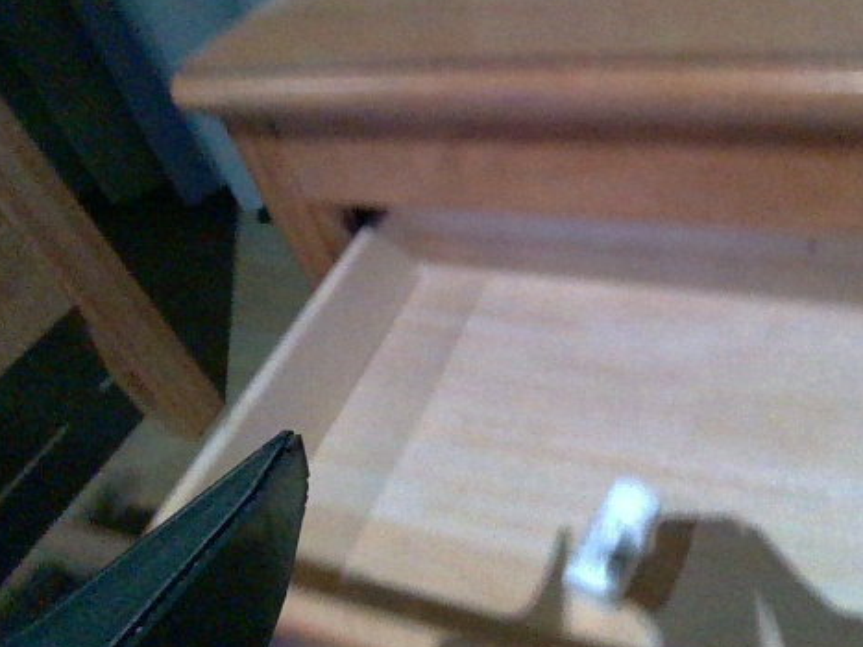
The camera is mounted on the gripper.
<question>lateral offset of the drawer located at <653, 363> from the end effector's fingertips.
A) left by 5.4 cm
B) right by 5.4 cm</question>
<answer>B</answer>
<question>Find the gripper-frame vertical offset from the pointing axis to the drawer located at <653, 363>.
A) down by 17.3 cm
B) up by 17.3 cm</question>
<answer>A</answer>
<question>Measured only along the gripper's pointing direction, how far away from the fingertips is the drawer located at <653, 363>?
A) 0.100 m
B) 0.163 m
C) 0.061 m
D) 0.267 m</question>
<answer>D</answer>
